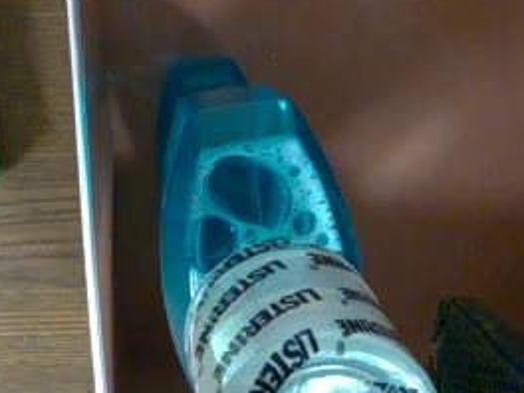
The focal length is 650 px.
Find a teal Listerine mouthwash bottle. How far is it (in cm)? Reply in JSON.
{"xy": [314, 392], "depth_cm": 7.8}
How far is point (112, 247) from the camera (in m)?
0.246
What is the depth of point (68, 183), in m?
0.250
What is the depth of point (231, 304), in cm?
9.4
